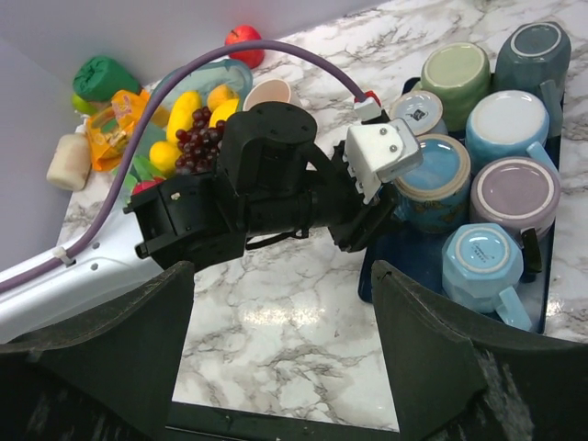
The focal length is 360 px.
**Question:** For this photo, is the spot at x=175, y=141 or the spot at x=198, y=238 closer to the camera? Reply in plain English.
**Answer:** Pretty sure it's the spot at x=198, y=238.

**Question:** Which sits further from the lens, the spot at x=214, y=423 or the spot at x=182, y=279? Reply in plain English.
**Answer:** I think the spot at x=214, y=423.

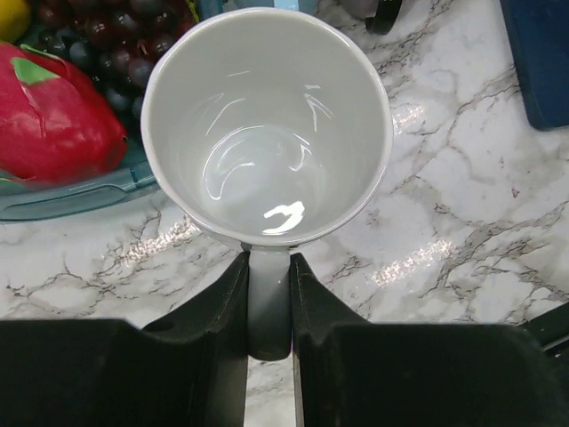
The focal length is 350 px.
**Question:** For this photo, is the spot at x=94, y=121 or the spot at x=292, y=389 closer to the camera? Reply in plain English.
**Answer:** Pretty sure it's the spot at x=94, y=121.

